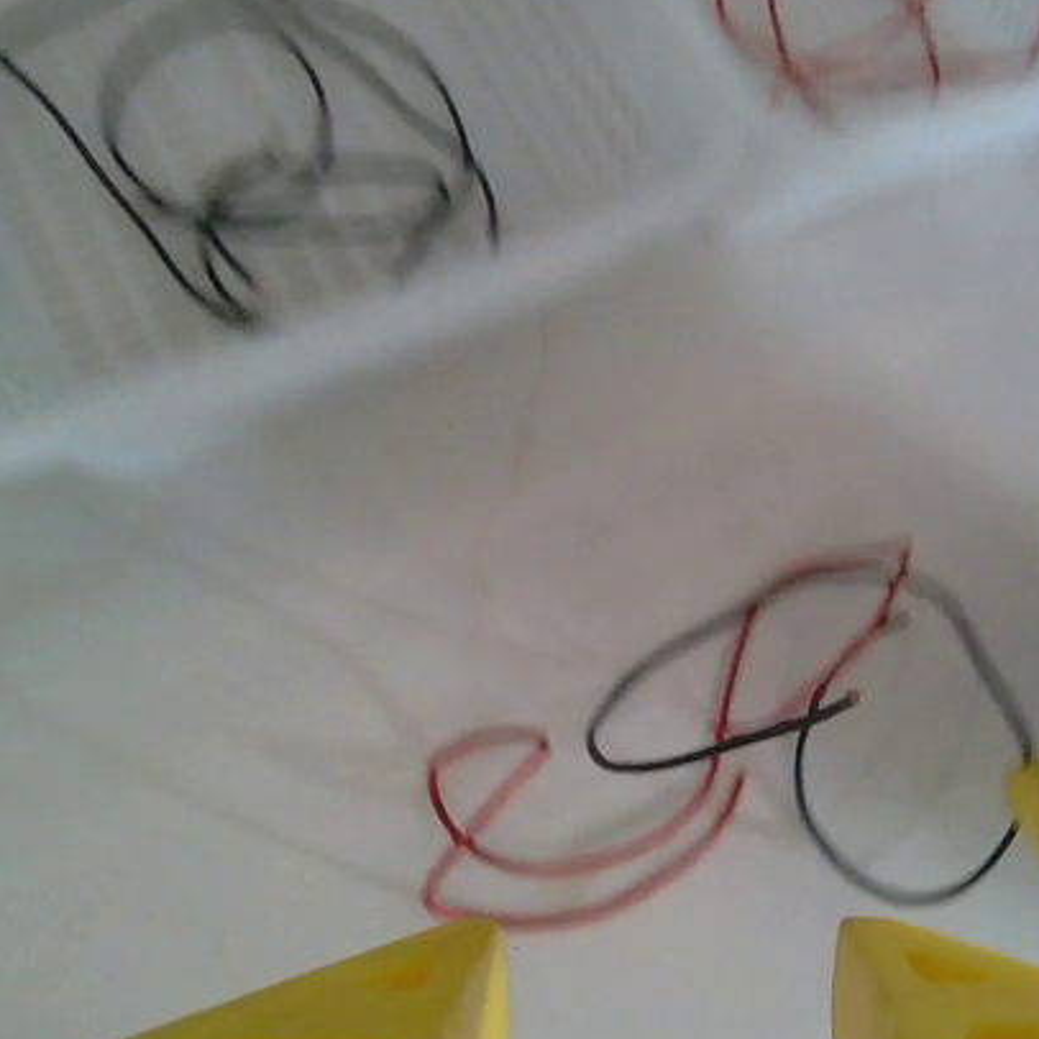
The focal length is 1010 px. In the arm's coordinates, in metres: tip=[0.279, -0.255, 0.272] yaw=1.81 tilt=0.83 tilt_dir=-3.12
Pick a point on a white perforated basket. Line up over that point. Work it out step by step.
White perforated basket: pixel (14, 331)
Going straight down, the gripper lands at: (491, 969)
Error right in the image ≈ -0.171 m
Error up in the image ≈ 0.201 m
Image right, in the arm's axes = (cos(yaw), sin(yaw)) = (cos(1.81), sin(1.81)) = (-0.237, 0.972)
Image up, in the arm's axes = (-sin(yaw), cos(yaw)) = (-0.972, -0.237)
Move = error right × image right + error up × image up = -0.171 × (-0.237, 0.972) + 0.201 × (-0.972, -0.237) = (-0.155, -0.214) m
Target = tip + move = (0.279, -0.255) + (-0.155, -0.214) = (0.124, -0.469) m
Length of the move = √((-0.155)² + (-0.214)²) = 0.264 m
Lined up before moving (within 0.02 m)? 0.264 ≥ 0.02, so no
